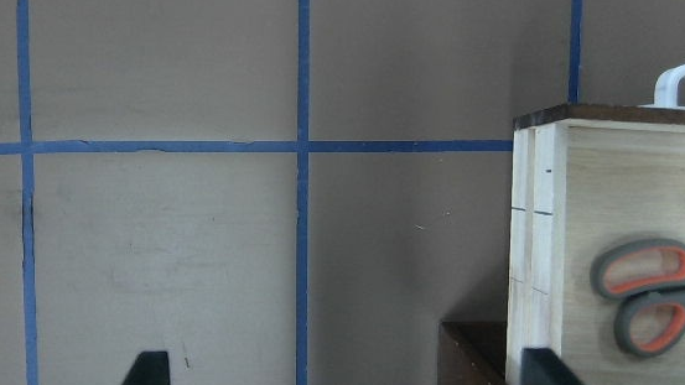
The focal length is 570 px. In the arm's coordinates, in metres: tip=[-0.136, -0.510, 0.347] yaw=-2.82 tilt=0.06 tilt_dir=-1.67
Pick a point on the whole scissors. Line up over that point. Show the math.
Whole scissors: at (653, 291)
Where the gripper would land: (302, 200)
Error right in the image ≈ 0.236 m
Error up in the image ≈ -0.050 m
Image right, in the arm's axes = (cos(yaw), sin(yaw)) = (cos(-2.82), sin(-2.82)) = (-0.949, -0.316)
Image up, in the arm's axes = (-sin(yaw), cos(yaw)) = (0.316, -0.949)
Move = error right × image right + error up × image up = 0.236 × (-0.949, -0.316) + (-0.050) × (0.316, -0.949) = (-0.240, -0.027) m
Goal = tip + move = (-0.136, -0.510) + (-0.240, -0.027) = (-0.376, -0.537) m
Length of the move = √((-0.240)² + (-0.027)²) = 0.242 m
Already lined up (within 0.02 m)? 0.242 ≥ 0.02, so no
